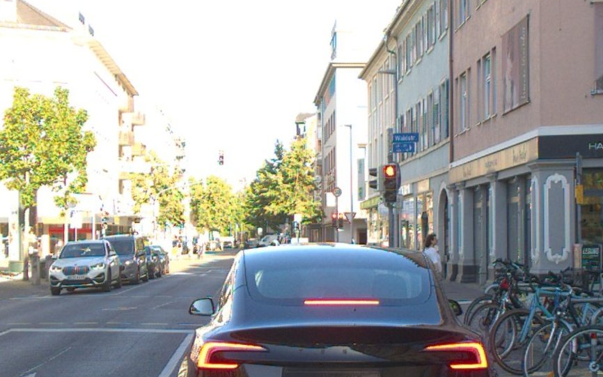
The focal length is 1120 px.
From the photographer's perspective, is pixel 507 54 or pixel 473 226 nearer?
pixel 507 54

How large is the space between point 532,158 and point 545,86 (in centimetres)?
179

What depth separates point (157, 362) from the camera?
45.7 feet

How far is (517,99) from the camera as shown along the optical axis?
29.9m

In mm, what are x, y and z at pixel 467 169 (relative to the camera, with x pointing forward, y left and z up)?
(36696, -5405, 580)

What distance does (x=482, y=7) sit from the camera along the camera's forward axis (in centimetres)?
3468

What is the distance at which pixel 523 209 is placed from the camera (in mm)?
30217

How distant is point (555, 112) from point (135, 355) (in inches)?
616

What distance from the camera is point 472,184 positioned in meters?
36.4

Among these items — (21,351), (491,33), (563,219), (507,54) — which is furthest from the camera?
(491,33)

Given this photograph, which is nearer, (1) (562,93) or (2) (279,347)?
(2) (279,347)

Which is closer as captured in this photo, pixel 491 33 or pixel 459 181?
pixel 491 33

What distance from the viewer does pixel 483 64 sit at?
34.6 metres

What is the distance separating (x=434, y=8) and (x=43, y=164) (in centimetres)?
1650

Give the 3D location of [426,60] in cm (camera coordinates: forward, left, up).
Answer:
(4620, -511, 497)

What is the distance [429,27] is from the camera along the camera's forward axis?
45.5 metres

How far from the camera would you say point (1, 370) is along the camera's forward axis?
1329 centimetres

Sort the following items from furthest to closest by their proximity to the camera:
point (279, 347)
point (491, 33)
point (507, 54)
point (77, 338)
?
point (491, 33)
point (507, 54)
point (77, 338)
point (279, 347)

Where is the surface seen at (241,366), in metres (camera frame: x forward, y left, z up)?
(5.84, 0.31, -0.88)

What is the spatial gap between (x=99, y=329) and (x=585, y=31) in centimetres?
1459

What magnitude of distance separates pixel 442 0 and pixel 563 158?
1651 centimetres

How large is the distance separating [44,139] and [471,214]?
1792cm

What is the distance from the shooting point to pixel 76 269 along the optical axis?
112 feet
